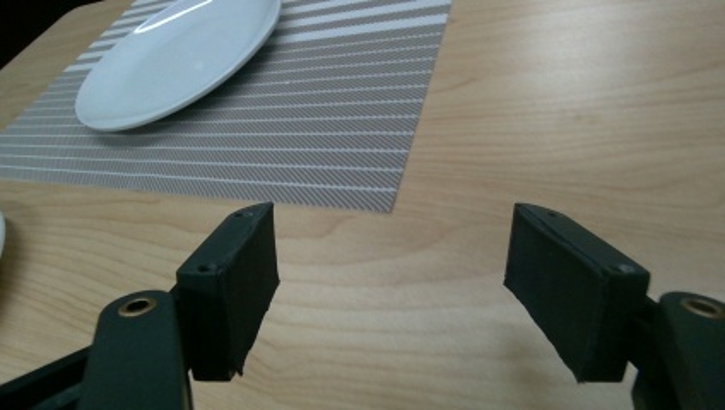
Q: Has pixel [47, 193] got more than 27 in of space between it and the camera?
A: No
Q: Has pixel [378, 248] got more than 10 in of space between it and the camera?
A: No
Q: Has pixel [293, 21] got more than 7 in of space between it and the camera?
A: Yes
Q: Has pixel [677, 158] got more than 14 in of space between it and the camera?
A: No
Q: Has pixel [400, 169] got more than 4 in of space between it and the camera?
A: Yes
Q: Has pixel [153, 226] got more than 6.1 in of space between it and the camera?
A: Yes
